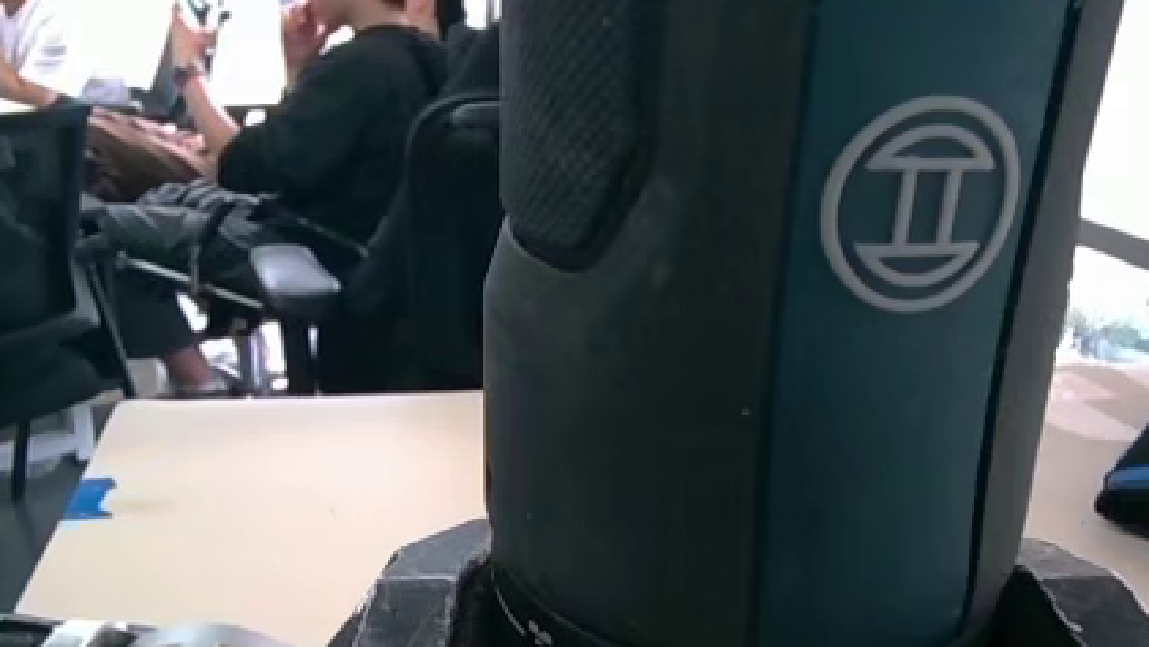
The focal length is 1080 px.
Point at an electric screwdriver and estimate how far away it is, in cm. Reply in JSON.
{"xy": [814, 12], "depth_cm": 5.4}
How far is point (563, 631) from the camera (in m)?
0.071
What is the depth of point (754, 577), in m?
0.064
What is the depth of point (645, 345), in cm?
6.1
